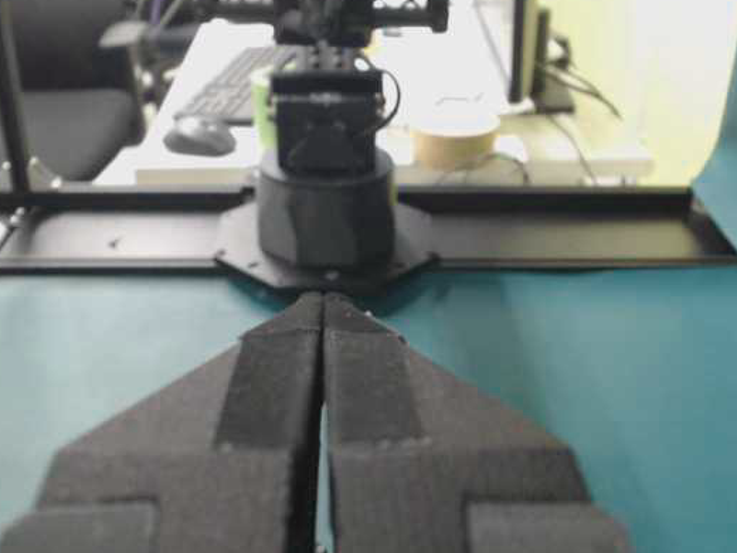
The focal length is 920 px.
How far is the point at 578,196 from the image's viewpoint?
797mm

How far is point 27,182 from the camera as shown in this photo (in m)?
0.808

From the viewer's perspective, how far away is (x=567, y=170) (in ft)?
3.249

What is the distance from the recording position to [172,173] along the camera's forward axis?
959 mm

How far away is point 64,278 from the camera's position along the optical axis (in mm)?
681

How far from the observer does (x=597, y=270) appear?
0.705 meters

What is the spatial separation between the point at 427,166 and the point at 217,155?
0.228 m

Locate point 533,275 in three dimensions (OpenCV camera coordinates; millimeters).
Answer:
(124, 0, 697)

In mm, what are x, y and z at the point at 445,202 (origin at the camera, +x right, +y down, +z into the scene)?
(66, -64, 795)

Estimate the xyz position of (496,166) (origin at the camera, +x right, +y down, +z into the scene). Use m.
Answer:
(0.132, -0.113, 0.959)

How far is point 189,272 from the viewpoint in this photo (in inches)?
27.10

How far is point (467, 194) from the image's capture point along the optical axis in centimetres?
79.4

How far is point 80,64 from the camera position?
183.0cm
